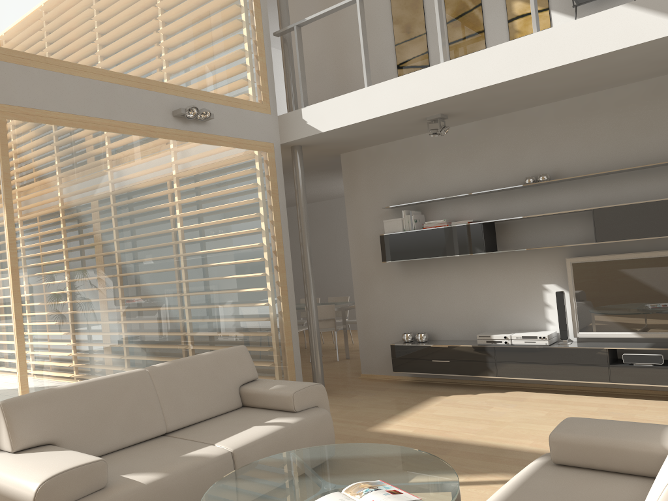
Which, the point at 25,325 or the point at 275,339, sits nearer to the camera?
the point at 25,325

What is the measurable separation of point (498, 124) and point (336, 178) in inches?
142

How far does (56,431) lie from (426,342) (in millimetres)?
3898

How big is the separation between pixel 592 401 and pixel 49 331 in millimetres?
4384

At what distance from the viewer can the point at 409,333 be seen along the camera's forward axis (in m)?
6.32

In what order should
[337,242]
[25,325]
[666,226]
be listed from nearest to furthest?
1. [25,325]
2. [666,226]
3. [337,242]

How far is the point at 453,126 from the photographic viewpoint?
6.06 meters

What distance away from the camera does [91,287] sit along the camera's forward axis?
170 inches

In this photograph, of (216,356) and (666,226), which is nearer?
(216,356)

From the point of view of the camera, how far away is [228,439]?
343 cm

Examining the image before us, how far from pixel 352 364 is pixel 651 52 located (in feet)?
16.9

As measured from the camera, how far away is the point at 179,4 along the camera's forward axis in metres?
5.21

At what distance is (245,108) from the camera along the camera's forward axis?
226 inches

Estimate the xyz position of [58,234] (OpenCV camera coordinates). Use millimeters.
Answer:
(-1989, -115, 4174)

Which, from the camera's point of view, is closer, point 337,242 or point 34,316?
point 34,316

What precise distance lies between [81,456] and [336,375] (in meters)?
4.57

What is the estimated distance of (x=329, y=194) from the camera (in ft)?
35.9

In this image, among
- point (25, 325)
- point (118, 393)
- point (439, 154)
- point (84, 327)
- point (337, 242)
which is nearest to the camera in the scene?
point (118, 393)

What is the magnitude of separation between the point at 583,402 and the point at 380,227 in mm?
2813

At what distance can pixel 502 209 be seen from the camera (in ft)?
18.9

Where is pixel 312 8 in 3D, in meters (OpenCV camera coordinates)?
(-0.27, -2.99, 7.16)

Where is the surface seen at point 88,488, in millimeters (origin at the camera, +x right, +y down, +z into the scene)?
(-1161, 1127, 2735)

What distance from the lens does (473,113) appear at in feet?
18.2
